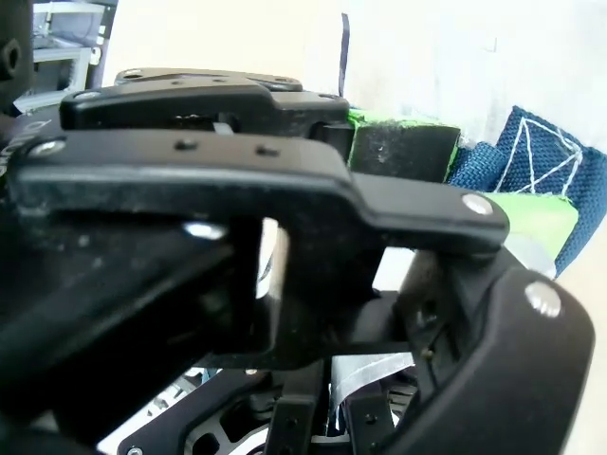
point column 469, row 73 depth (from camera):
25.4 cm.
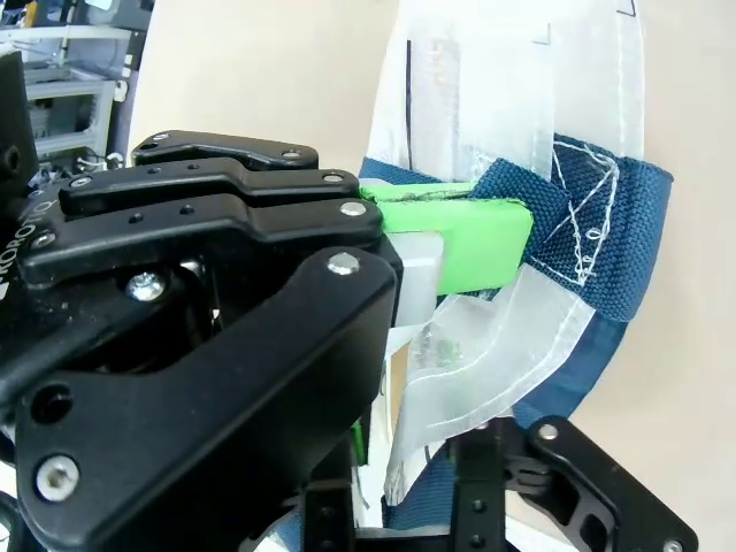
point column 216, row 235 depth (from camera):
8.3 cm.
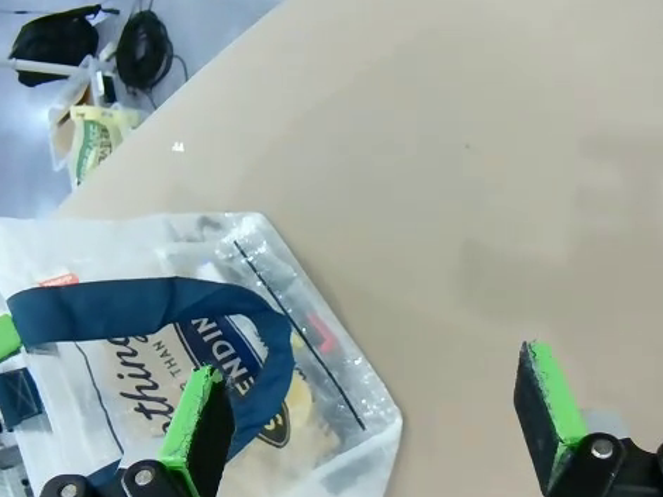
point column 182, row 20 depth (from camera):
177.5 cm.
